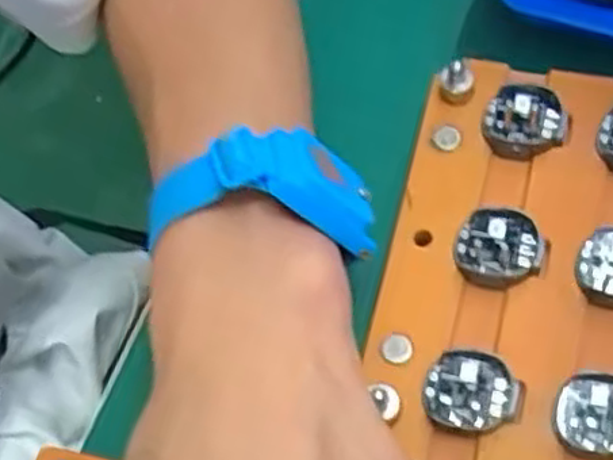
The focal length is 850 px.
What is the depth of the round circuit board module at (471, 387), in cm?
25.5
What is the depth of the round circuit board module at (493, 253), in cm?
27.4
